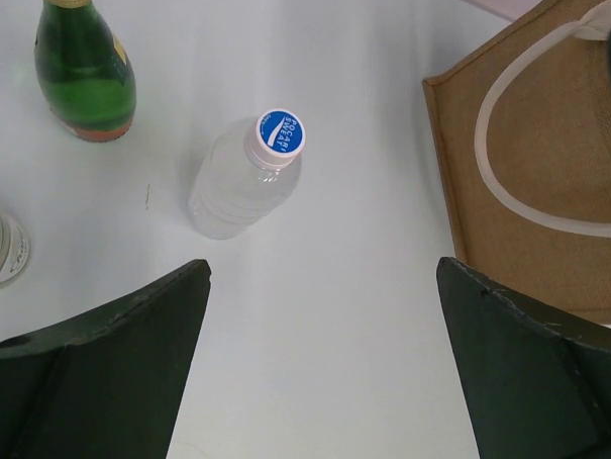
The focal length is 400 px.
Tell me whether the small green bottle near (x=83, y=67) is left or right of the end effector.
left
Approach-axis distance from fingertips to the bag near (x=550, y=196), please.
6.9 in
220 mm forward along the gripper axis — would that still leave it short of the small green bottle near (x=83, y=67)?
no
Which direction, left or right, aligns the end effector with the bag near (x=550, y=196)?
right
